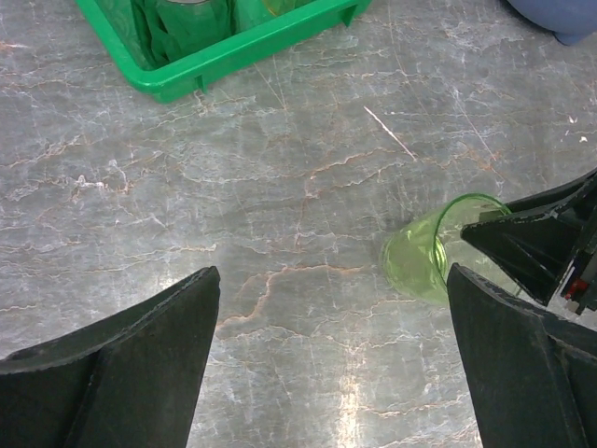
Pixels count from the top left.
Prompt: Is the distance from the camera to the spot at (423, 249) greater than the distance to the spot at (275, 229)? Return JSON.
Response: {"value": false}

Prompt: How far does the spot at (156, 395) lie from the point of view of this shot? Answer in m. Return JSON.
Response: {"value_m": 0.099}

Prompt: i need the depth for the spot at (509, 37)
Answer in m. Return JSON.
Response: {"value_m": 0.415}

